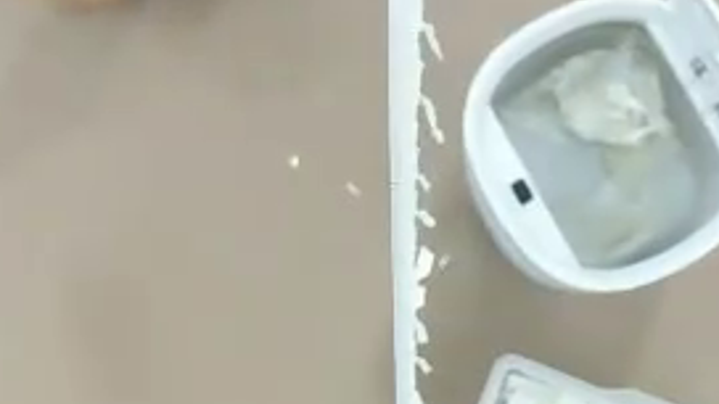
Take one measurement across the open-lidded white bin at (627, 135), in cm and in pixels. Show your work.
Real span ≈ 13.3 cm
Edge pixels: (543, 17), (691, 262)
Span in pixels = sqrt((691 - 543)^2 + (262 - 17)^2) = 286 px
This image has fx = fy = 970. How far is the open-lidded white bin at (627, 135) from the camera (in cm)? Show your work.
Distance = focal length * real span / span in pixels = 970 * 13.3 / 286 = 45.1 cm
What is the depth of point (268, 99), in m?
0.56
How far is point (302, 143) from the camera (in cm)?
56.5
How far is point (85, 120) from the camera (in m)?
0.56
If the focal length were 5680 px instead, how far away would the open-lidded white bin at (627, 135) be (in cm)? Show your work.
Distance = focal length * real span / span in pixels = 5680 * 13.3 / 286 = 264.1 cm
